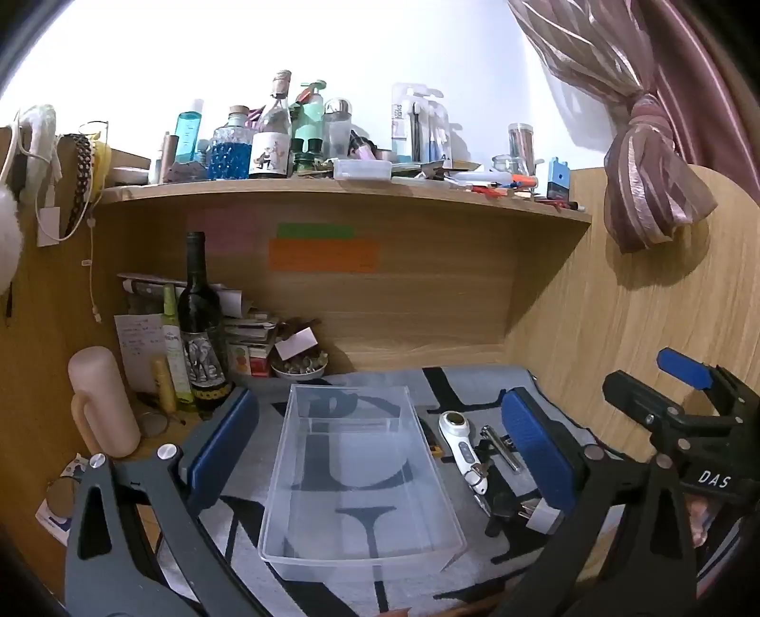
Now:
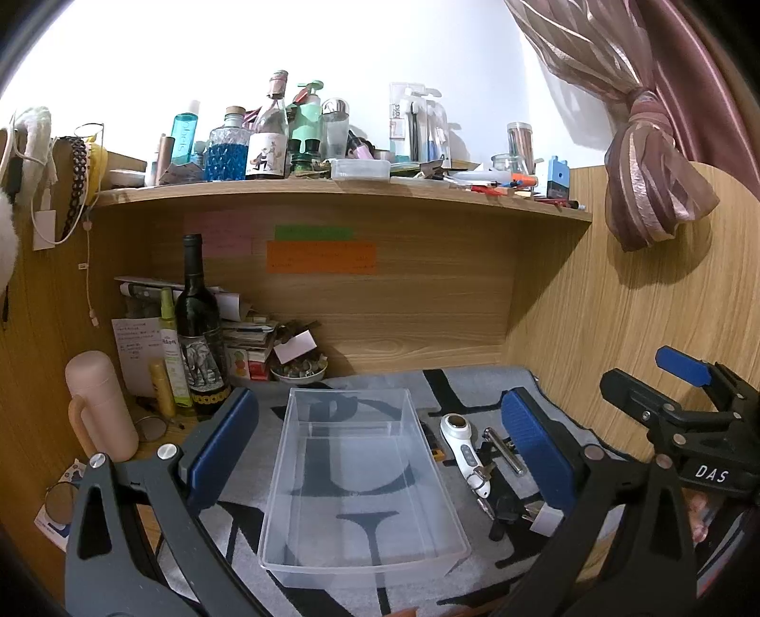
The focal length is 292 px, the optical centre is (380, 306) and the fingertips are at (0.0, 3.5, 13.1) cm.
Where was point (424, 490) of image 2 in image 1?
[422, 486]
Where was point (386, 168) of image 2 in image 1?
[387, 168]
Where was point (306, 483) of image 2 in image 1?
[305, 478]
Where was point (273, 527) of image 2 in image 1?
[273, 521]
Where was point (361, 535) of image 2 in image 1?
[360, 529]
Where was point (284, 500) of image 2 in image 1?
[284, 494]
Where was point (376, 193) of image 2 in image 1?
[378, 193]
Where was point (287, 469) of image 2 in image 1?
[287, 464]
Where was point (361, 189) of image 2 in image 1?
[362, 189]
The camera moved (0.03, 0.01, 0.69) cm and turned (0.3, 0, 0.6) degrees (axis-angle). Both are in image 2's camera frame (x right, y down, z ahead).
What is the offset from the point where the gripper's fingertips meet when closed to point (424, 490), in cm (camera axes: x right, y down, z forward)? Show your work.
Same point in image 1: (422, 486)
Lens distortion: too large to triangulate
Depth by eye ≈ 27.8 cm
Right of the camera ≈ 4.9 cm
Down from the camera ≈ 20.6 cm
Offset = (right, down, depth) - fingertips = (4.9, 20.6, 27.8) - (0.0, 3.5, 13.1) = (4.9, 17.1, 14.7) cm
Would closing now pinch that exact spot? no
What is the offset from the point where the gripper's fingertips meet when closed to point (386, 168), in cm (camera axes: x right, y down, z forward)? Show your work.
Same point in image 1: (387, 168)
Lens distortion: small
With the camera's turn undone = (387, 168) rotated by (-0.3, 0, -0.6) degrees = (386, 170)
Disparity in y = 170 - 168 = 2 px, too small to triangulate
Depth by eye ≈ 29.1 cm
Right of the camera ≈ 0.6 cm
Down from the camera ≈ -15.0 cm
Offset = (right, down, depth) - fingertips = (0.6, -15.0, 29.1) - (0.0, 3.5, 13.1) = (0.6, -18.5, 16.0) cm
Would closing now pinch that exact spot? no
